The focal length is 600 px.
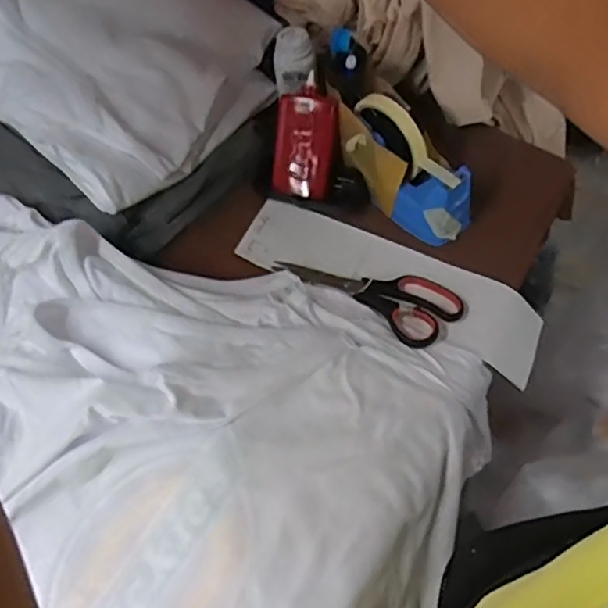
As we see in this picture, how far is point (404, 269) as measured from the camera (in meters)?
0.595

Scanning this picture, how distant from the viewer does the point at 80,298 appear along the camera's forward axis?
1.767 feet

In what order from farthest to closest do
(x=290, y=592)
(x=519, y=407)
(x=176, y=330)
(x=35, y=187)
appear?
(x=519, y=407) > (x=35, y=187) > (x=176, y=330) > (x=290, y=592)

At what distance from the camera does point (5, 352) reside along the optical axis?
50.2cm

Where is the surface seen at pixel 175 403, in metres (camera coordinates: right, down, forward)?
(-0.103, 0.080, 0.483)

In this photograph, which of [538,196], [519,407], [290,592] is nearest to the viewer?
[290,592]

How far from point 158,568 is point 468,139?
52.7cm

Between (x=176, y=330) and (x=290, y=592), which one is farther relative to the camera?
(x=176, y=330)

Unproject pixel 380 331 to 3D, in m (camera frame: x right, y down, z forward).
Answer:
(0.069, 0.025, 0.548)

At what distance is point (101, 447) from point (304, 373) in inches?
6.83

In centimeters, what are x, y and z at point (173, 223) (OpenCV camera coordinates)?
(-13.6, -8.4, 62.7)

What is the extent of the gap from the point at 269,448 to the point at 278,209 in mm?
258

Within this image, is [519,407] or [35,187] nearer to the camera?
[35,187]

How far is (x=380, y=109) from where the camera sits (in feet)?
1.865

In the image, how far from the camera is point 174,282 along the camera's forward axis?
0.565m

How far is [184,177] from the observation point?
0.622 m

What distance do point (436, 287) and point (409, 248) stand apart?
0.049 meters

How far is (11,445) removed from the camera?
0.471 metres

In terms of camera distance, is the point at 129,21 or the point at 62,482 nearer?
the point at 62,482

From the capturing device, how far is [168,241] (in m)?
0.627

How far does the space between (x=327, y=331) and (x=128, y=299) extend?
182 mm

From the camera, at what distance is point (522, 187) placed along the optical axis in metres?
0.679

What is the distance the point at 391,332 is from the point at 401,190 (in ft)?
0.480
